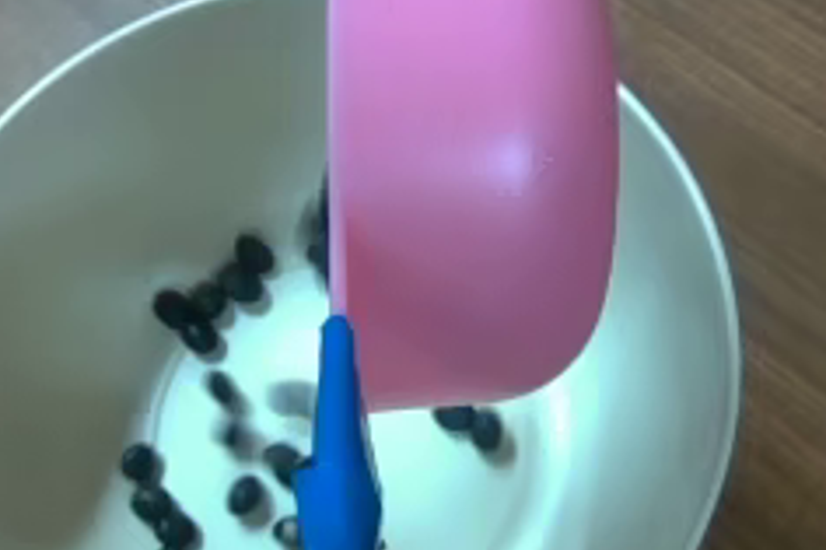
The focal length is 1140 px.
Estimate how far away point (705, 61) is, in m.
0.34
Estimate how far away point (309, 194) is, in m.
0.29
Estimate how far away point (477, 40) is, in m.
0.13
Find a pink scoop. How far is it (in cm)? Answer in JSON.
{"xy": [470, 47], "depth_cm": 12.6}
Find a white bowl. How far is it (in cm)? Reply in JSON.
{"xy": [152, 152], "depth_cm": 26.9}
